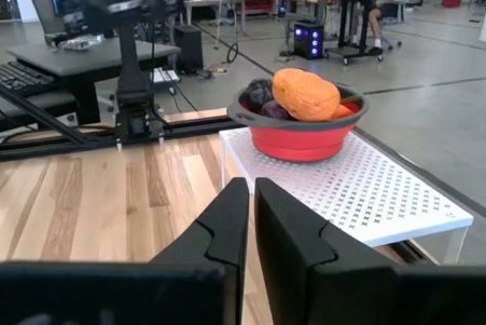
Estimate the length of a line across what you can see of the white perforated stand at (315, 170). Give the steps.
Physical span ~ 37.3 cm
Edge pixels: (222, 132), (465, 232)
Span in the image = sqrt((465 - 222)**2 + (232 - 132)**2) = 263 px
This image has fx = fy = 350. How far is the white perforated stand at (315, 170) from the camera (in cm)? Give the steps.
Depth = focal length * physical span / span in the image = 350 * 37.3 / 263 = 49.6 cm
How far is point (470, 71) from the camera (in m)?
4.181
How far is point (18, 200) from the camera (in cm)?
69.3
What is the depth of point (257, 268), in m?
0.520
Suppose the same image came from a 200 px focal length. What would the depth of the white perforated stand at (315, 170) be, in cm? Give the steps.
Depth = focal length * physical span / span in the image = 200 * 37.3 / 263 = 28.4 cm
